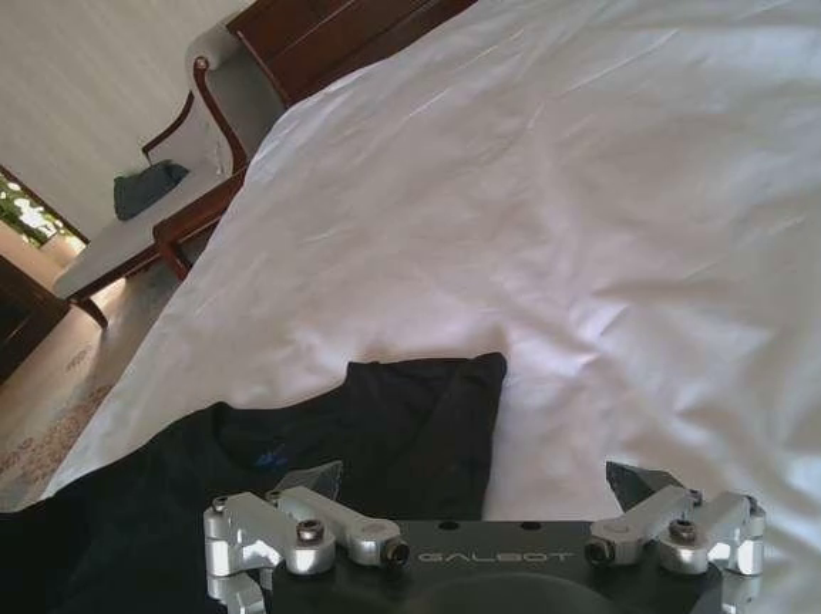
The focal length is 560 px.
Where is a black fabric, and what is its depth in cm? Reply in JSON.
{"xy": [137, 191], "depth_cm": 330.6}
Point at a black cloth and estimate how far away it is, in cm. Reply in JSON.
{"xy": [103, 567], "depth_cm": 46.6}
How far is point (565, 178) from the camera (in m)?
0.499
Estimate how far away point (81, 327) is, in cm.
380.1
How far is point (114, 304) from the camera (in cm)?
375.1
